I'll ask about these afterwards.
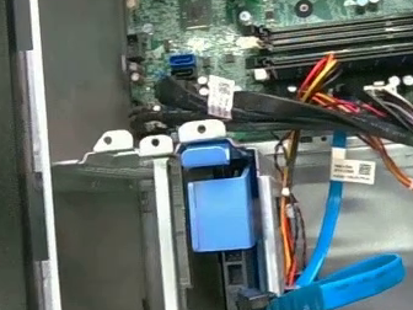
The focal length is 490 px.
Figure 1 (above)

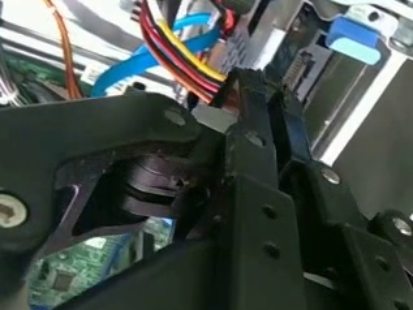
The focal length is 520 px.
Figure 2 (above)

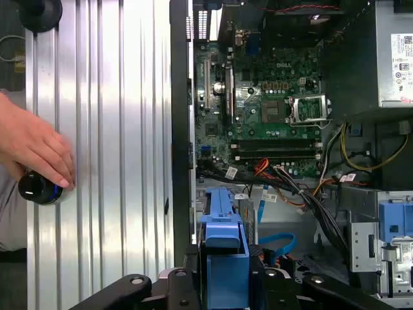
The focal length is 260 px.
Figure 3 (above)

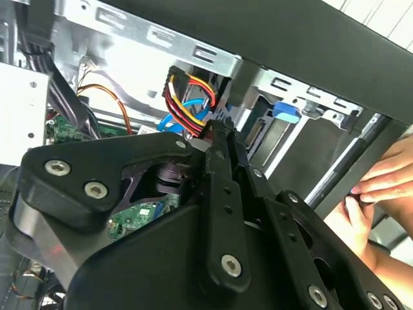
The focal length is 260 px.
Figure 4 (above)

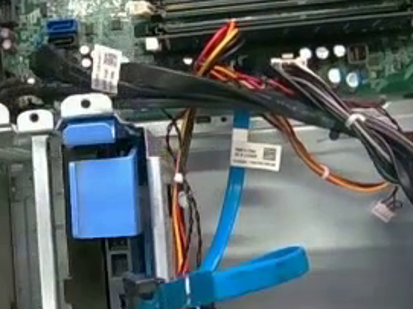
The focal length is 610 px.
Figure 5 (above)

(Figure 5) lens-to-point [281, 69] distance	30 cm
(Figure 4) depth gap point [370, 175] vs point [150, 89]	11 cm
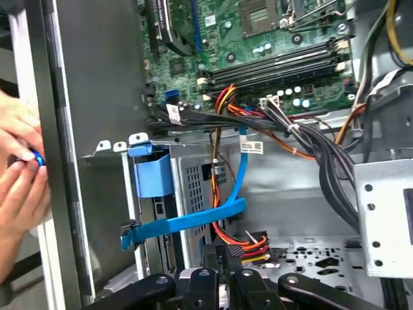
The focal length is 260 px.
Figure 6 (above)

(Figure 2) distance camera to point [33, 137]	8 cm
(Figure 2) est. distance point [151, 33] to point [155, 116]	6 cm
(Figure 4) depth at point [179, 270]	6 cm
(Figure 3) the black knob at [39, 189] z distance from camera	41 cm
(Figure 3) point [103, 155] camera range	47 cm
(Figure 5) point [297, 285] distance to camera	35 cm
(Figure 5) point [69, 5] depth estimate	34 cm
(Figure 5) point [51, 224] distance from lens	20 cm
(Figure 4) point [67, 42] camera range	21 cm
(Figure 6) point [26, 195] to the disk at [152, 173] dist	33 cm
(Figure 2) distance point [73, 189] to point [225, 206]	3 cm
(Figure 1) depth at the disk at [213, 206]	18 cm
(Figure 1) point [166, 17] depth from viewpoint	34 cm
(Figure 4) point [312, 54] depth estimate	13 cm
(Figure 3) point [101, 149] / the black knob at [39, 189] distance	12 cm
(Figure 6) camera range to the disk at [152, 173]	19 cm
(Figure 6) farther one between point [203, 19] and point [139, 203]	Point [203, 19]
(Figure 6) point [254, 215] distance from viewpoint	32 cm
